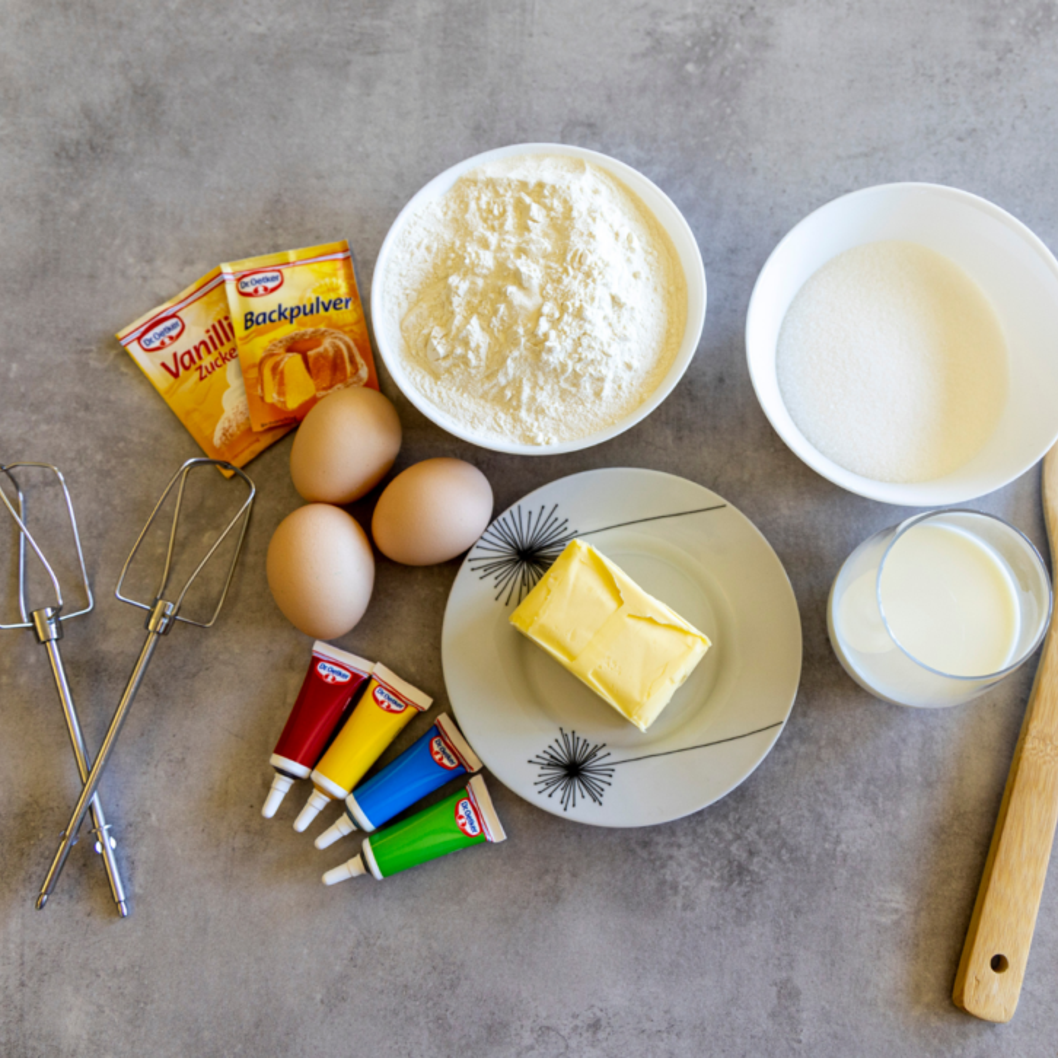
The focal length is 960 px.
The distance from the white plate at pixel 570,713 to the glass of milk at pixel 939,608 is 16.8 cm.
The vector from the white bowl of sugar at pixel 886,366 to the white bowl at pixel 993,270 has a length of 6.6 cm.
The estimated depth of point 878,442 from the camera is 42.0 cm.
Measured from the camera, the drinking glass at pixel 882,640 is 39.6 cm away.
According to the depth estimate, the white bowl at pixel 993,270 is 42.9 cm from the camera.
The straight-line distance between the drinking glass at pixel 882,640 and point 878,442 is 8.7 cm.
